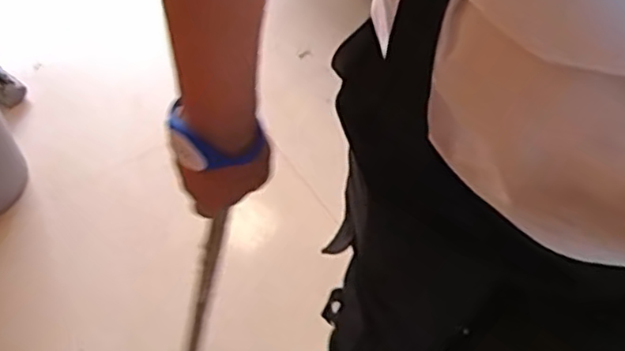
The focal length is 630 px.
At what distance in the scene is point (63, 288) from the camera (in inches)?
46.44

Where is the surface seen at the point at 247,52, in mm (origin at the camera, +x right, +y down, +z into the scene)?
(-44, -82, 420)

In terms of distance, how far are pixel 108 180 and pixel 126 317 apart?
31.0cm

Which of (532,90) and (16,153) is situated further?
(16,153)

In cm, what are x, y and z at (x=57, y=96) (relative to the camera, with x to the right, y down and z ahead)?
(-59.0, -18.3, 140.4)

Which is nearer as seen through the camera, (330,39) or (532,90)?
(532,90)

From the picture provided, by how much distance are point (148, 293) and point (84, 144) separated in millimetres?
381

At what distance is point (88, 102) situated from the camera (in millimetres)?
1425

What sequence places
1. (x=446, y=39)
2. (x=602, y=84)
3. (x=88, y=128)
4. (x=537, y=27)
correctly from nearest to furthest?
(x=537, y=27) → (x=602, y=84) → (x=446, y=39) → (x=88, y=128)

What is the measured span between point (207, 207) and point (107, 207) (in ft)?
2.68

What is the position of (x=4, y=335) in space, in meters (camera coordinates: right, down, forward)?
(-0.554, 0.289, 1.090)

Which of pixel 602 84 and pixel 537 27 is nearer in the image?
pixel 537 27

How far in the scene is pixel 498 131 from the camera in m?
0.34

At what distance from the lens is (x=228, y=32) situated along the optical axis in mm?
407

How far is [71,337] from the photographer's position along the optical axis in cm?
112.1

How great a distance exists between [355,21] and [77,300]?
82.5cm

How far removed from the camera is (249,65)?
1.395ft

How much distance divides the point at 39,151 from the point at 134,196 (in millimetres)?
241

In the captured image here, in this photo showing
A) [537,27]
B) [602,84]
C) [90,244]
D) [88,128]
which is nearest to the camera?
[537,27]

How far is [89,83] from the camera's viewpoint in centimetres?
147.8

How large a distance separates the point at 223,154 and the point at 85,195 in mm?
944

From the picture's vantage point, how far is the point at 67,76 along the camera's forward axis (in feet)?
4.75

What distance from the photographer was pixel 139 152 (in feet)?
4.51
